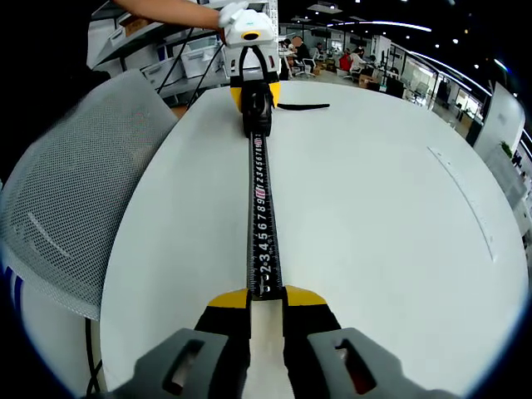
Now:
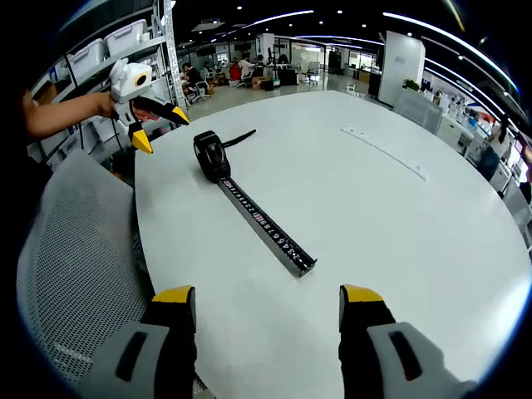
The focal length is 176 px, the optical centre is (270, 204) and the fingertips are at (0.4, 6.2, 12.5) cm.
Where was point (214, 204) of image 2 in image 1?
[231, 158]
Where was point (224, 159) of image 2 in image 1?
[266, 113]
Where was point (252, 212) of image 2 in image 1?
[258, 183]
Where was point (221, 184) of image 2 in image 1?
[251, 139]
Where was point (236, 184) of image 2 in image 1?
[265, 146]
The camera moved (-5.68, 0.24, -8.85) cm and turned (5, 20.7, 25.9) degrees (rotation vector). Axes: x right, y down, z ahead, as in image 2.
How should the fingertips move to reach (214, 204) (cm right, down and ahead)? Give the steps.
Match in image 1: (231, 158)
Lens distortion: small
Without the rotation = (231, 158) rotated by (-5, -20.7, -25.9) degrees = (142, 208)
Shift in x = 142 - 214 = -72 px
Pixels from centre = 142 - 270 = -128 px
Depth = (focal length · move right - pixels from centre · move ahead) / shift = (176 · (-5.68) - (-128) · (-8.85)) / (-72) = (-999.68 - 1132.8) / (-72) = -2132.48 / (-72) = 29.6 cm
Right of the camera ≈ -9.6 cm
Down from the camera ≈ 0.0 cm
Offset = (right, down, depth) - fingertips = (-9.6, 0.0, 29.6) - (0.4, 6.2, 12.5) = (-10.0, -6.2, 17.1) cm
Would the fingertips close on that exact spot? no
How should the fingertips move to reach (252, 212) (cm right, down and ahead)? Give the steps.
Match in image 1: (258, 183)
Lens distortion: small
Without the rotation = (258, 183) rotated by (-5, -20.7, -25.9) degrees = (186, 220)
Shift in x = 186 - 252 = -66 px
Pixels from centre = 186 - 270 = -84 px
Depth = (focal length · move right - pixels from centre · move ahead) / shift = (176 · (-5.68) - (-84) · (-8.85)) / (-66) = (-999.68 - 743.4) / (-66) = -1743.08 / (-66) = 26.4 cm
Right of the camera = (x - centre x) · depth / focal length = (252 - 270) · 26.4 / 176 = -2.7 cm
Down from the camera = (y - centre y) · depth / focal length = (212 - 204) · 26.4 / 176 = 1.2 cm
Offset = (right, down, depth) - fingertips = (-2.7, 1.2, 26.4) - (0.4, 6.2, 12.5) = (-3.1, -5.0, 13.9) cm
Would the fingertips close on that exact spot? no
